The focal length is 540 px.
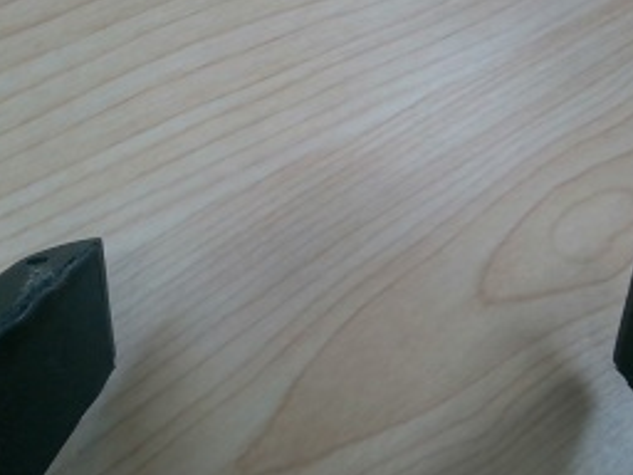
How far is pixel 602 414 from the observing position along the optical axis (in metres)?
0.100

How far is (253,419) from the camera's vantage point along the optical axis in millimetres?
99

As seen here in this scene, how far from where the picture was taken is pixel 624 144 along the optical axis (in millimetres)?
126

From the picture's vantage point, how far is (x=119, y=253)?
4.42 inches

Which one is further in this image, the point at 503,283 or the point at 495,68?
the point at 495,68

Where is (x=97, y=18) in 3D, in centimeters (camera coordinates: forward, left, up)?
(13.9, 5.7, 5.7)

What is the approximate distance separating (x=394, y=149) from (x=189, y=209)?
0.158 ft

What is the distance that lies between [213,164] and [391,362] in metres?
0.058

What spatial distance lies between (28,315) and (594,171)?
0.117 metres

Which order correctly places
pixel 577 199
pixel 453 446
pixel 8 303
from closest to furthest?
pixel 8 303
pixel 453 446
pixel 577 199

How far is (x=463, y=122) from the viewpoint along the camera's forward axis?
0.419 feet

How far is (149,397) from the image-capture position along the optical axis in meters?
0.100

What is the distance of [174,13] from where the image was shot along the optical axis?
0.462ft

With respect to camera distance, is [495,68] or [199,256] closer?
[199,256]

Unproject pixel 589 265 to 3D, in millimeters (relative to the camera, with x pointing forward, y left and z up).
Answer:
(113, -58, -6)

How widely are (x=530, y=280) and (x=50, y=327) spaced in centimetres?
8.9

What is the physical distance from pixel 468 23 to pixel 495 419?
0.326 ft

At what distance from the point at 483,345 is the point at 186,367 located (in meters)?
0.058

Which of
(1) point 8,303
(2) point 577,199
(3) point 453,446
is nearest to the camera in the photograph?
(1) point 8,303

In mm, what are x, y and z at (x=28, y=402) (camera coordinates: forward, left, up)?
(67, 36, -21)

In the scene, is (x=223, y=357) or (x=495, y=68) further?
(x=495, y=68)

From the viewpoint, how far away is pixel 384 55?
13.6 cm

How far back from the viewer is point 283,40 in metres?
0.137
